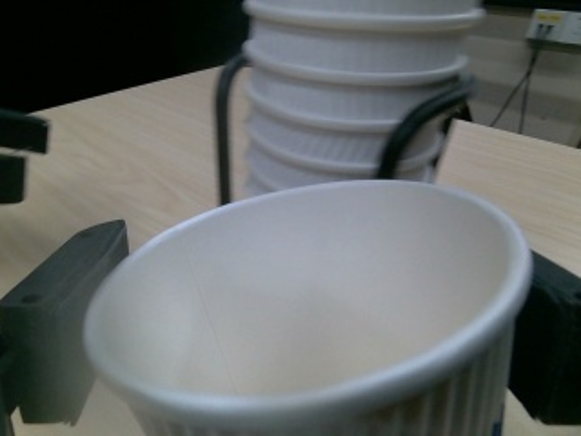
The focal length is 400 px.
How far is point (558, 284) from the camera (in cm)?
6.7
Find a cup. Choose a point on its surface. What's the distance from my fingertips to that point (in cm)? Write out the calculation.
Where the fingertips would meet: pixel (280, 240), depth ≈ 11.2 cm
Cup: pixel (320, 300), depth ≈ 9.0 cm
Ahead = object depth − fingertip depth = 9.0 − 11.2 = -2.2 cm
Right of the fingertips ≈ 0.7 cm
Down from the fingertips ≈ 1.2 cm
Straight-line distance = √(ahead² + right² + down²) = √((-2.2)² + 0.7² + 1.2²) = 2.6 cm
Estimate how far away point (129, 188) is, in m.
0.328
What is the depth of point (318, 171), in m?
0.137
